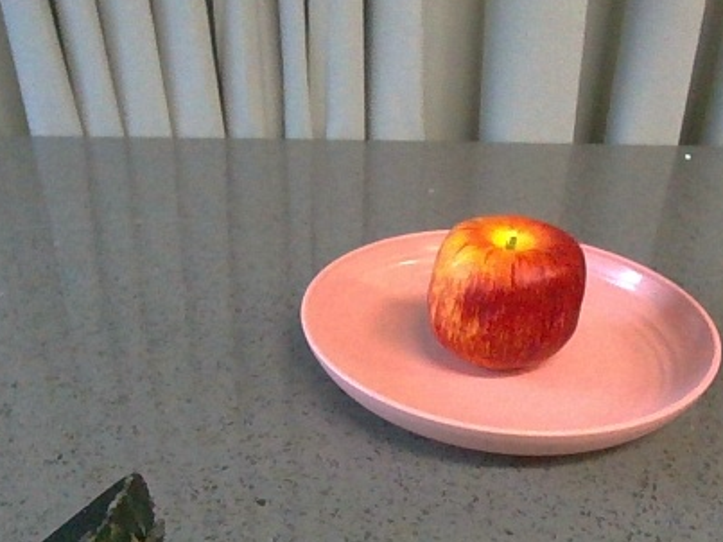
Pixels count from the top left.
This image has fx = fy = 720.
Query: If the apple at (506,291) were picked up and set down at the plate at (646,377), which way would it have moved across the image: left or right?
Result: Right.
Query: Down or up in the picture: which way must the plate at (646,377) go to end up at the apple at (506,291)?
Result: Up.
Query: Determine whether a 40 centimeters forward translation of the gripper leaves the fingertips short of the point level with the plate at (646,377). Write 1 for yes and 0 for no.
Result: 0
